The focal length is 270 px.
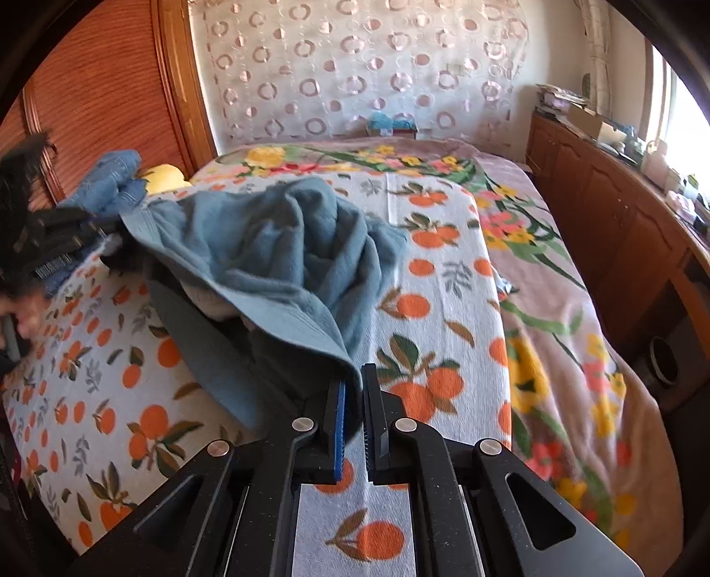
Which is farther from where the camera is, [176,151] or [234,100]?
[234,100]

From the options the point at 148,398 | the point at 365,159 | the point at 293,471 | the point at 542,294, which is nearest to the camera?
the point at 293,471

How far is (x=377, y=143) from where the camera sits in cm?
102.5

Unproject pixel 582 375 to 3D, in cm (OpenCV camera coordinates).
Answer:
(38.1, 12.0, 32.1)

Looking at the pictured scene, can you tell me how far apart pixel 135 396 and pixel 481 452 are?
0.204m

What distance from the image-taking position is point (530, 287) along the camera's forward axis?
0.482 meters

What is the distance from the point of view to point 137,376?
0.489ft

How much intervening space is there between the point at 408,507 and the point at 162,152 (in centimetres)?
135.9

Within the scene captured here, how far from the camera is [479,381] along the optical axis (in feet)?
0.447

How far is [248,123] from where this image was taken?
167.8 cm

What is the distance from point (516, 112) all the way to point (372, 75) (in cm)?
104.1

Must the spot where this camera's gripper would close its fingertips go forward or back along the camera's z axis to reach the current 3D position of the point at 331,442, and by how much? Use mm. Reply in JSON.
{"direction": "back", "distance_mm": 58}

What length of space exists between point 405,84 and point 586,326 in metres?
1.819

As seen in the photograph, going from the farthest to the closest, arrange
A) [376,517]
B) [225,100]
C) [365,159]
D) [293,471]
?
[225,100] → [365,159] → [376,517] → [293,471]

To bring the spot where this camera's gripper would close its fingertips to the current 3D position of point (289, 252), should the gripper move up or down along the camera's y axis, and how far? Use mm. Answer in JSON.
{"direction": "up", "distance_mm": 66}

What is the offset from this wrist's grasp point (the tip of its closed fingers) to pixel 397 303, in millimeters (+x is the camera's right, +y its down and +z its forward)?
(28, -36, 46)

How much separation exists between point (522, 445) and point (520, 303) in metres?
0.274

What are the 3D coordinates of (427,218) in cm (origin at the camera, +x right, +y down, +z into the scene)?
(7.0, -7.7, 23.7)

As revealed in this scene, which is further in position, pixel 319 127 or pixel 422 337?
pixel 319 127

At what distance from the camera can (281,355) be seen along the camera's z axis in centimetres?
12.4

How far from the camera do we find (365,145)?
100.9 cm

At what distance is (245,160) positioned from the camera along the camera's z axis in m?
0.983

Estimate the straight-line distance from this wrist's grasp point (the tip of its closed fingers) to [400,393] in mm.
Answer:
28

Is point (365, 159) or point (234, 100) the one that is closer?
point (365, 159)

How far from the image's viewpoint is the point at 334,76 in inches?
54.77

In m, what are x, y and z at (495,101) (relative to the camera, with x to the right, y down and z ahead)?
(0.977, -1.371, 1.305)

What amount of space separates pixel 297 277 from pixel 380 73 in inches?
76.53
